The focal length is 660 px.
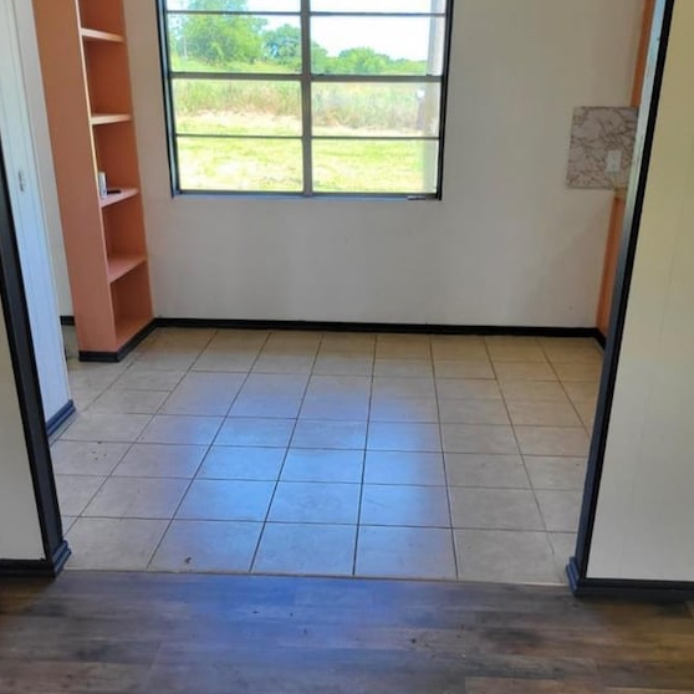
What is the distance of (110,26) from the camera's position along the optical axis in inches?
147

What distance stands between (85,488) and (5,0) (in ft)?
6.20

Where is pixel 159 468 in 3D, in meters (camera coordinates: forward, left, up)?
(2.72, 0.76, -0.49)

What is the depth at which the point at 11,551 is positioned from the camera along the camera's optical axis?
2.08 metres

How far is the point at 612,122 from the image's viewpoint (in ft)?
12.3

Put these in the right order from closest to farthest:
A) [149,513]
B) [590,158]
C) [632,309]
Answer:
[632,309] < [149,513] < [590,158]

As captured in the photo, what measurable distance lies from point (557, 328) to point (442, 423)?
151 centimetres

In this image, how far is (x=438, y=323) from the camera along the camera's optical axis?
14.0 feet

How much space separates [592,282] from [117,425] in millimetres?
2890

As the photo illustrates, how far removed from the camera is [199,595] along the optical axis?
6.65ft

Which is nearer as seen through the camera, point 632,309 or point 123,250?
point 632,309

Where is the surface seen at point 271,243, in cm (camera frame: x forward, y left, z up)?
(413, 47, 65)

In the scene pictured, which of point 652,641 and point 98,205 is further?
point 98,205

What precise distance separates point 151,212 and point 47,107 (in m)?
0.90

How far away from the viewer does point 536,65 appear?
367cm

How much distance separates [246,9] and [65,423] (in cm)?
247

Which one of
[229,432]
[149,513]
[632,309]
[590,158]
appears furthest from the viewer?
[590,158]

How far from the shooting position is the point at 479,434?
3000mm

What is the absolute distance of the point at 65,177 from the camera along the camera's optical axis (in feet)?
11.3

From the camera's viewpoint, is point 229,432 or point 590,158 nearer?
point 229,432

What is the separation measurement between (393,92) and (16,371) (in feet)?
9.13

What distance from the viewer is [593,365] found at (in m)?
3.80

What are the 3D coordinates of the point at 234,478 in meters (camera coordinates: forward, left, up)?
(2.65, 0.45, -0.52)
